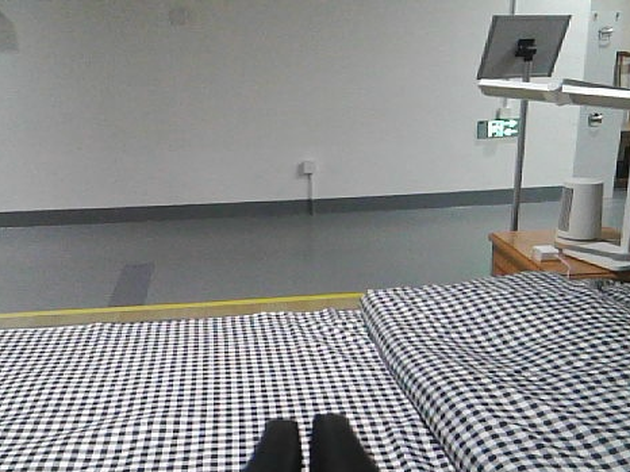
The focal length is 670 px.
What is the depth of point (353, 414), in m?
1.089
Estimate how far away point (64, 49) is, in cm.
423.0
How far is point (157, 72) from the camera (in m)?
4.334
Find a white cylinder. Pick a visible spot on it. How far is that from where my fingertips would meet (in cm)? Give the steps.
Where the fingertips would meet: at (308, 464), depth ~ 12.0 cm
White cylinder: at (580, 223), depth ~ 197.6 cm
Ahead = object depth - fingertip depth = 197.6 - 12.0 = 185.6 cm
Right of the fingertips ~ 80.2 cm
Down from the fingertips ~ -24.7 cm
Total distance = sqrt(ahead**2 + right**2 + down**2) = sqrt(185.6**2 + 80.2**2 + (-24.7)**2) = 203.7 cm
